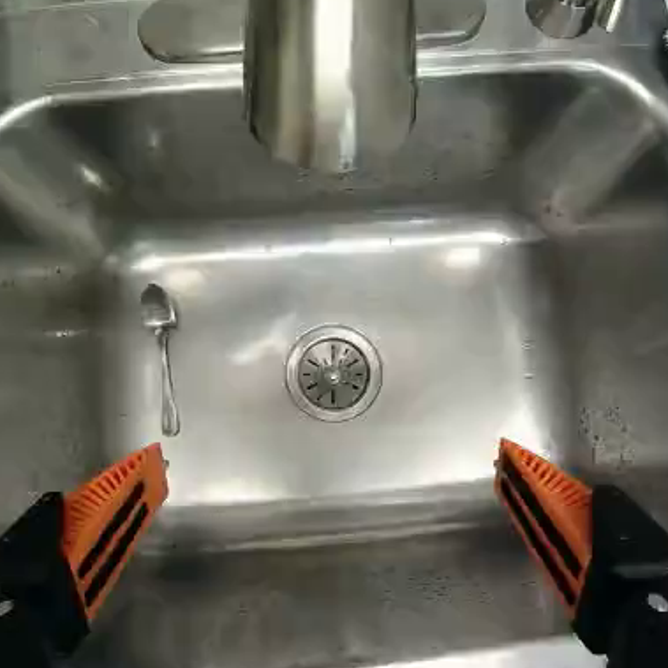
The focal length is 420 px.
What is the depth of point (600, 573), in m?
0.111
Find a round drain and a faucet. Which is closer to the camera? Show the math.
Round drain: at (332, 363), depth ≈ 50.6 cm
Faucet: at (332, 14), depth ≈ 10.4 cm
Depths: 10.4 < 50.6
Closer: faucet
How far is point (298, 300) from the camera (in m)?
0.506
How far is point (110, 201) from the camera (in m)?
0.409
